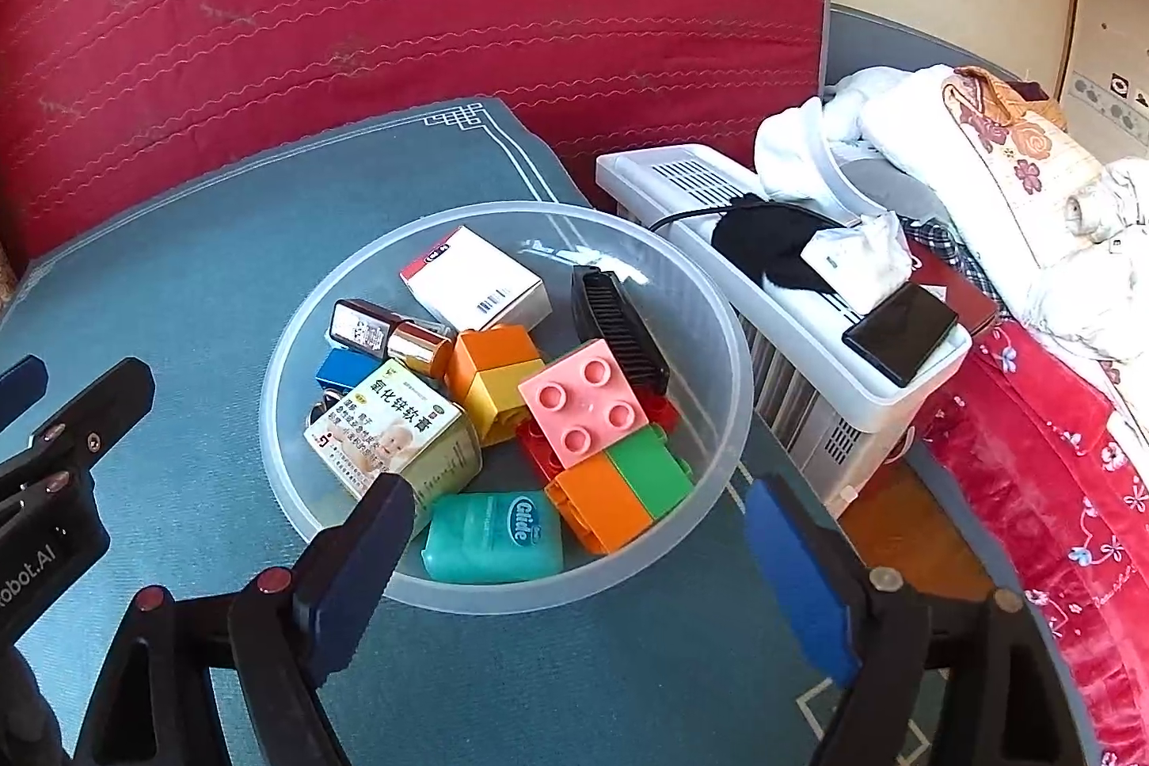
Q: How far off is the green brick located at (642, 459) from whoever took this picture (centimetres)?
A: 16 cm
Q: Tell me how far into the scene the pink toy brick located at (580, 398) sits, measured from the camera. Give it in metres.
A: 0.15 m
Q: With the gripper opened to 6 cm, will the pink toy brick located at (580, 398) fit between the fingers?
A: Yes
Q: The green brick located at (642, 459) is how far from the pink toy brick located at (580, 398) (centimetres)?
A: 3 cm
